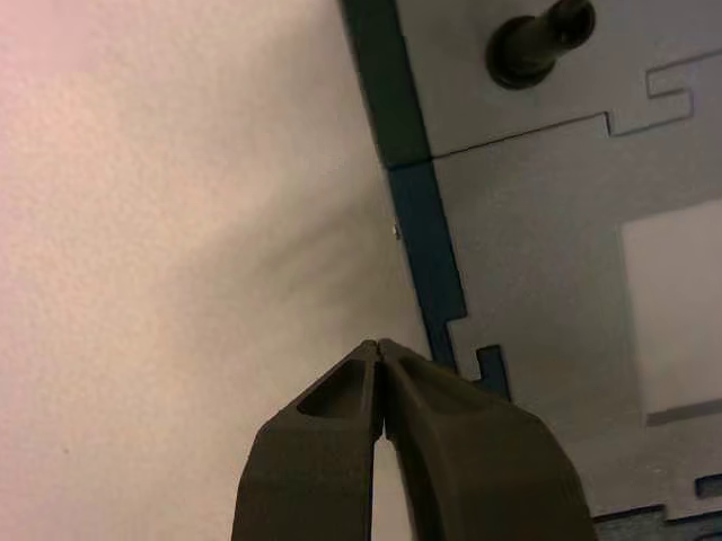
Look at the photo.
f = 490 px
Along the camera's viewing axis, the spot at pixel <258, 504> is 6.8 cm out.
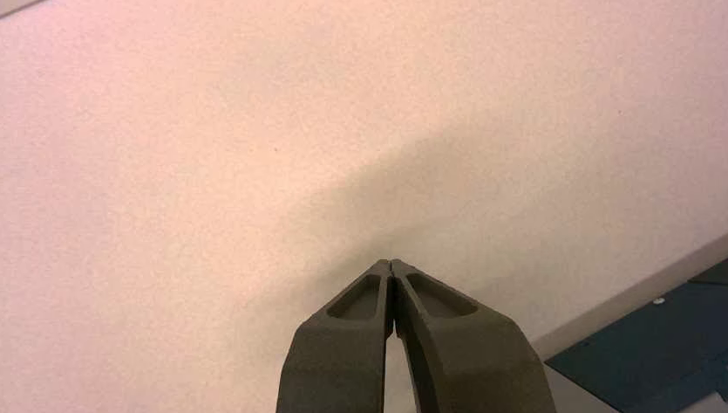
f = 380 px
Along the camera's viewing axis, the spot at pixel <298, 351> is 7.5 cm out.
